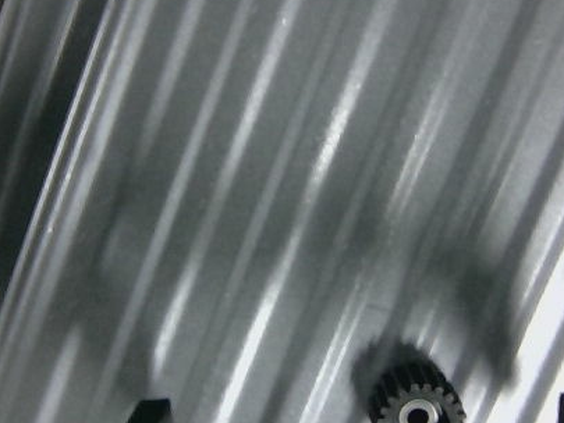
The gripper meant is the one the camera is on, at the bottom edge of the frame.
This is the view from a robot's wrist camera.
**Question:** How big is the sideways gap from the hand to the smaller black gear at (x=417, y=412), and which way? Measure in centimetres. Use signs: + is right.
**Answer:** +1.3

